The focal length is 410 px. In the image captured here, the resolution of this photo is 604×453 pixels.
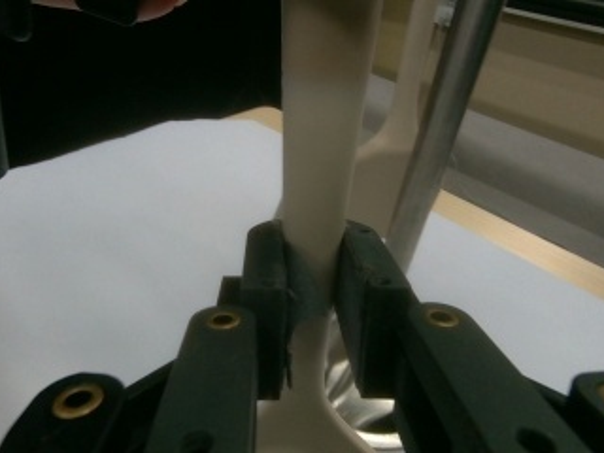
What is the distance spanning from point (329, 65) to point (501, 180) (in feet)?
6.695

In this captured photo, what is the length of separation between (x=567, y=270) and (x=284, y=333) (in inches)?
19.24

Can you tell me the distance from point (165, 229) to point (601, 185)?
2084 millimetres

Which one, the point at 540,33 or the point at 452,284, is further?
the point at 540,33

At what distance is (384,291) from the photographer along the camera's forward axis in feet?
0.251

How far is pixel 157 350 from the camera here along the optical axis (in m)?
0.308

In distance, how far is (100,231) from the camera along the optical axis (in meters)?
0.397

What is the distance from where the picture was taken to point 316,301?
96 millimetres

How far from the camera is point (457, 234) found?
0.469 meters

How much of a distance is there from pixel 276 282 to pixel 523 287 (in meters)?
0.407

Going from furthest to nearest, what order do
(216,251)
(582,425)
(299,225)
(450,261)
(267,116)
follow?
1. (267,116)
2. (450,261)
3. (216,251)
4. (299,225)
5. (582,425)

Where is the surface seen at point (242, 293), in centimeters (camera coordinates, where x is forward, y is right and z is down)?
(7.6, -1.1, 1.2)

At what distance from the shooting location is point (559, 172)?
1.945m

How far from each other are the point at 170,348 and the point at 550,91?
152.9 centimetres

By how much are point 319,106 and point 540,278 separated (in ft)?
1.416

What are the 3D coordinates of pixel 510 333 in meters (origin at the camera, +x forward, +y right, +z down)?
(0.369, 0.180, 0.093)

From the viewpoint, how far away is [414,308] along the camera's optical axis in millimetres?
75

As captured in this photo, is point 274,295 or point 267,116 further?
point 267,116

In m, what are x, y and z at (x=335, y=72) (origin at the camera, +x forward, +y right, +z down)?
(0.072, 0.006, -0.027)

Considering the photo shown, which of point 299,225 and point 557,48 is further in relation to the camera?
point 557,48

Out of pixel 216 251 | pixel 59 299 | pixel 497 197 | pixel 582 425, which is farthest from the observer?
pixel 497 197

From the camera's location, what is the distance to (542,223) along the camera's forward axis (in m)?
1.684

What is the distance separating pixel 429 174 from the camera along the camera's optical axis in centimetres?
21.6
